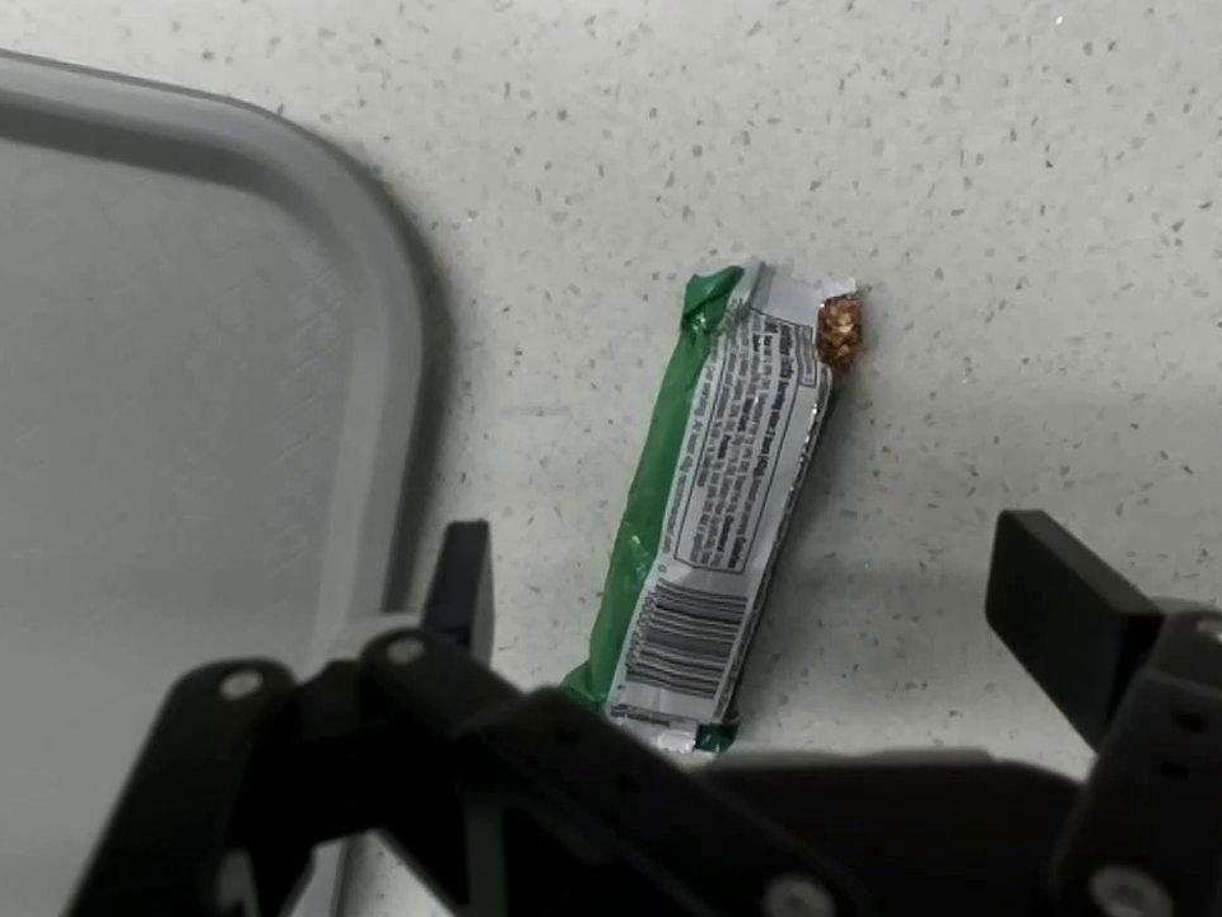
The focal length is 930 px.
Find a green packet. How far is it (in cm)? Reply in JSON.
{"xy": [747, 383], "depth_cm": 22.3}
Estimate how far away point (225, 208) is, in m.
0.233
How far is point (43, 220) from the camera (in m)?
0.234
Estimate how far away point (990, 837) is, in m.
0.084
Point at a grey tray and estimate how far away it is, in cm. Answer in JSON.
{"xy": [85, 320], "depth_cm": 24.0}
